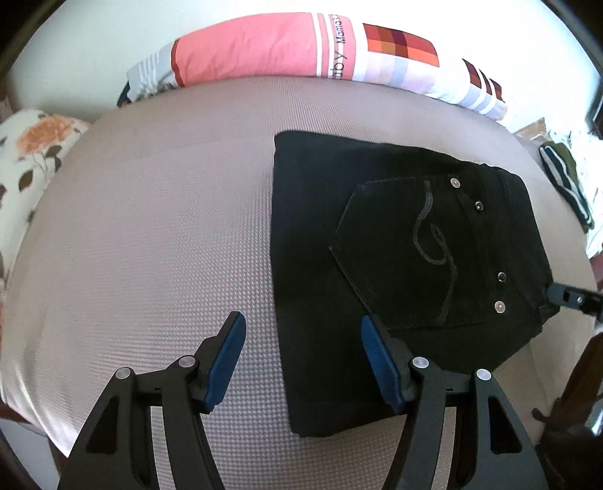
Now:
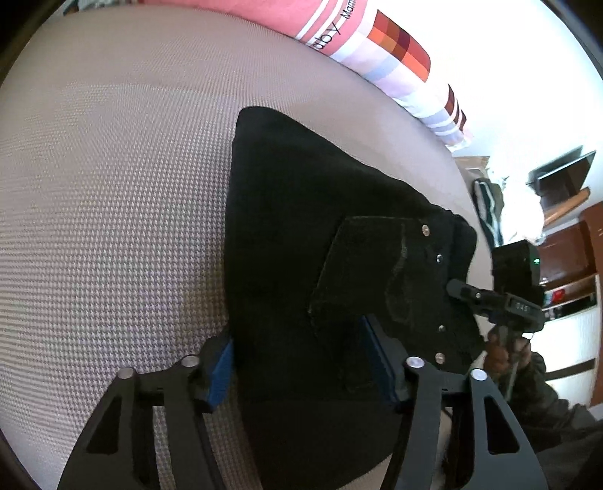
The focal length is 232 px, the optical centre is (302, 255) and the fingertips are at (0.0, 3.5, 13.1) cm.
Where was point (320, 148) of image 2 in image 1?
[332, 142]
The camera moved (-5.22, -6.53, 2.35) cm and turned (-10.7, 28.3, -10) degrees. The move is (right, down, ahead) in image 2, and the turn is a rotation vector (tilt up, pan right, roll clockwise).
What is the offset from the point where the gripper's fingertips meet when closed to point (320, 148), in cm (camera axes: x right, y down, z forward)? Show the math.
Same point in image 1: (332, 142)
Lens distortion: too large to triangulate
Estimated depth ≈ 15.3 cm
Right of the camera ≈ 1.3 cm
Down from the camera ≈ -7.6 cm
Offset = (right, down, depth) − fingertips = (1.3, -7.6, 15.3) − (0.0, 3.5, 13.1) = (1.3, -11.1, 2.2) cm
Is that point where the fingertips would close? no
